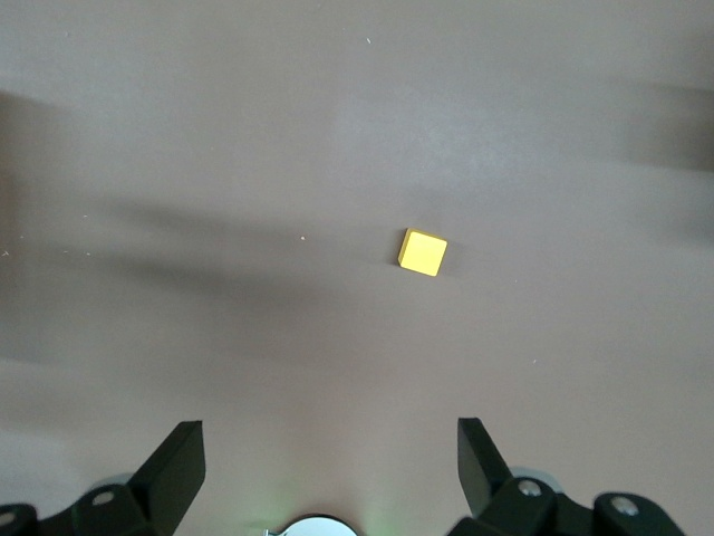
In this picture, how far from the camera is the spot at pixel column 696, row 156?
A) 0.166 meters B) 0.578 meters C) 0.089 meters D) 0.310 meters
B)
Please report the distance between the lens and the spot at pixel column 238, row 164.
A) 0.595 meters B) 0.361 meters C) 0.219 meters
A)
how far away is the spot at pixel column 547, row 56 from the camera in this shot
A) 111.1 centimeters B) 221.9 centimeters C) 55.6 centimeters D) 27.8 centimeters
C)
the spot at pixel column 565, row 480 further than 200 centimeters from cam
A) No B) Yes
A)
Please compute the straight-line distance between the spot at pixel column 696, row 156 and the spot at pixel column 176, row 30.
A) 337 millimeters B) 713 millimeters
B)
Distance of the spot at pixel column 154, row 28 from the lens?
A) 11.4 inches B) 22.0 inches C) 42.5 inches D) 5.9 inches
B)
